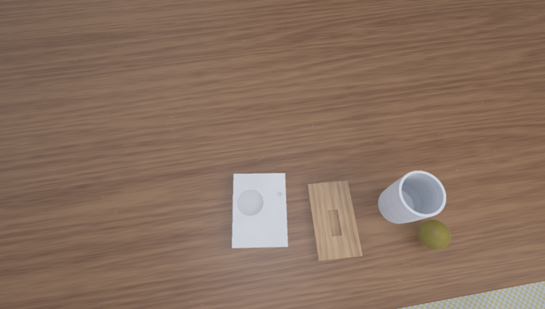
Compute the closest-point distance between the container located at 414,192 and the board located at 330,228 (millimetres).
39 millimeters.
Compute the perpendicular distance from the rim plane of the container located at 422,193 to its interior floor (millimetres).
74 millimeters.
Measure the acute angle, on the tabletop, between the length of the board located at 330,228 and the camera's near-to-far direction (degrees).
9°.
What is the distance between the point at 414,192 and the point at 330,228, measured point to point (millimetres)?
130 millimeters.
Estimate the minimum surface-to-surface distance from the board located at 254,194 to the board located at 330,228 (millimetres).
33 millimeters.
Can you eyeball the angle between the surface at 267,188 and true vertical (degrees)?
90°.
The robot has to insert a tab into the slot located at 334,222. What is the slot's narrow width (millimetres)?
14 millimeters.
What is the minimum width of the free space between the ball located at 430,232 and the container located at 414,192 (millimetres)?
10 millimeters.
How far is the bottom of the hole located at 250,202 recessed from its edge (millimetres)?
4 millimeters.
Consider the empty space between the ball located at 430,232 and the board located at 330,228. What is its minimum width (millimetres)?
80 millimeters.
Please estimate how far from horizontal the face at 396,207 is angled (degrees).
89°.
